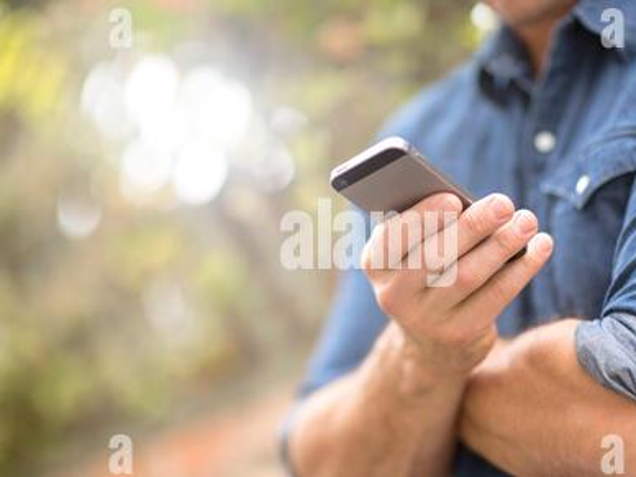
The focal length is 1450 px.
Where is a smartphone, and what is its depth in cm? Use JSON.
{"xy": [394, 179], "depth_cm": 75.4}
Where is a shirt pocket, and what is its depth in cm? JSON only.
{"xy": [592, 213], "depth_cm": 84.6}
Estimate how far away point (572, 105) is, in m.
0.90
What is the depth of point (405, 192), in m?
0.76
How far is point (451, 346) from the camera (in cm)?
81.7
